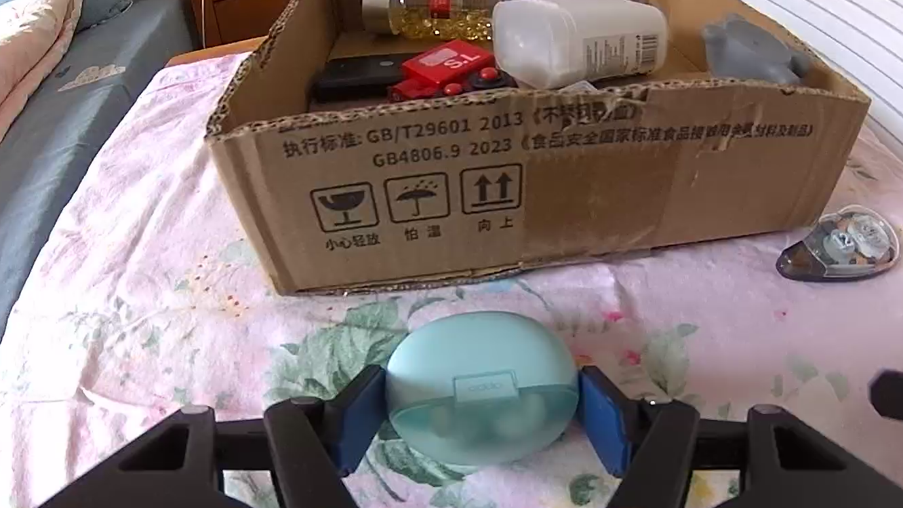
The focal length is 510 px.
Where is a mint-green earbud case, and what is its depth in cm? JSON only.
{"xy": [479, 387], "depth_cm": 13.3}
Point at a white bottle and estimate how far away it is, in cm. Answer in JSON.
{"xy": [547, 41], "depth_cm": 23.9}
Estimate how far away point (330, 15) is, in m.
0.313
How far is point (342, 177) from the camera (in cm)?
14.9
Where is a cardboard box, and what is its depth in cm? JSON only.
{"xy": [472, 185], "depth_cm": 16.0}
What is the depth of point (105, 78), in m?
0.563
